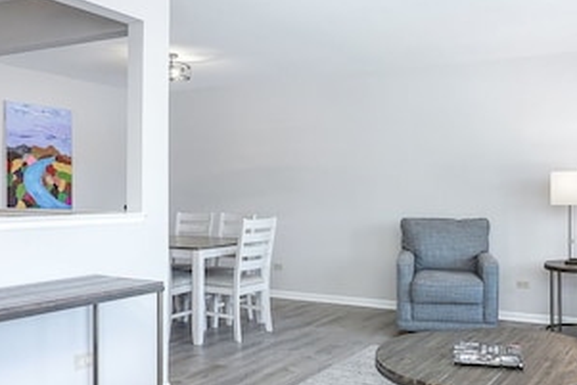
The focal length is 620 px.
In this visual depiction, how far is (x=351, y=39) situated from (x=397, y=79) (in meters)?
1.26

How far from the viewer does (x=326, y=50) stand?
541 cm

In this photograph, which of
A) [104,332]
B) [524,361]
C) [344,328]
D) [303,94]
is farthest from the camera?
[303,94]

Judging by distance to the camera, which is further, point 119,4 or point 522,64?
point 522,64

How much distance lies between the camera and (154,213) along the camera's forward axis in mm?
3514

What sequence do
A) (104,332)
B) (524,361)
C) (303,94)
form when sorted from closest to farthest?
(524,361)
(104,332)
(303,94)

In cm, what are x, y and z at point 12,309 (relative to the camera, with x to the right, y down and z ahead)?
(-98, 42, 230)

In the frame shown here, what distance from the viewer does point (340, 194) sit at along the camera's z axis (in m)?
6.44

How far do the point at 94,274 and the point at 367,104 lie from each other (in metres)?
3.81

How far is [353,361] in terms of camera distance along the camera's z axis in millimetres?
4142

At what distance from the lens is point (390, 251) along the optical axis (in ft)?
20.1

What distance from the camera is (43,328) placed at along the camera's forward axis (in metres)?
3.01

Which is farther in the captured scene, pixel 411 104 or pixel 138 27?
pixel 411 104

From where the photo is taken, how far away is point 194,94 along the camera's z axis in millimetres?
7415

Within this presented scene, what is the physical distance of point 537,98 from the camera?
5340mm

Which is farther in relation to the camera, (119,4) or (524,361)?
(119,4)

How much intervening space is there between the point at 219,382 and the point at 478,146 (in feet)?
10.7

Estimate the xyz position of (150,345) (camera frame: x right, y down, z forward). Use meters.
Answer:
(-0.76, 0.87, 3.53)

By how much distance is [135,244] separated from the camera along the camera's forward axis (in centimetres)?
341

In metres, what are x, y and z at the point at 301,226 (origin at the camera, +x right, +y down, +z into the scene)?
(0.16, 0.38, 6.67)

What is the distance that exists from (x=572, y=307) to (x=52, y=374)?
4.19 m

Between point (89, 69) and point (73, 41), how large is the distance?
2.80m

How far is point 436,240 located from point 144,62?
302cm
